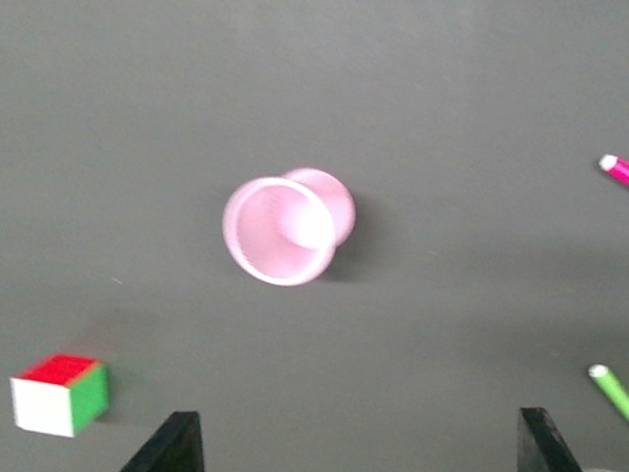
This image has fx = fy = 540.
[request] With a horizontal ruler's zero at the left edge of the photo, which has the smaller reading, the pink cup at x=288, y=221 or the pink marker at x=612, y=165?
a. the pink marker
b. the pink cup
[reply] b.
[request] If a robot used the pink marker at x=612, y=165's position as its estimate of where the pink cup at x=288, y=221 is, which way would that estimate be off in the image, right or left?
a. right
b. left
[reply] a.
